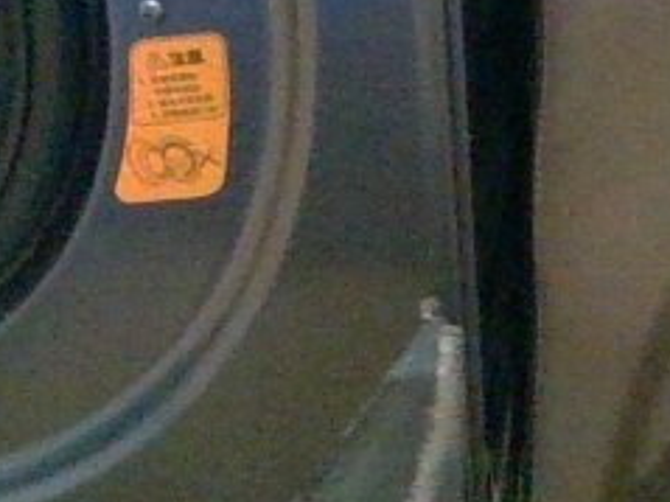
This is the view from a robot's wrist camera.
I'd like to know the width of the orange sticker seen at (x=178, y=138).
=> 0.032 m.
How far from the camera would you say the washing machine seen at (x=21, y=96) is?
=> 0.352 m.
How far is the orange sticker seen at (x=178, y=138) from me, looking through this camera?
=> 0.350 m.
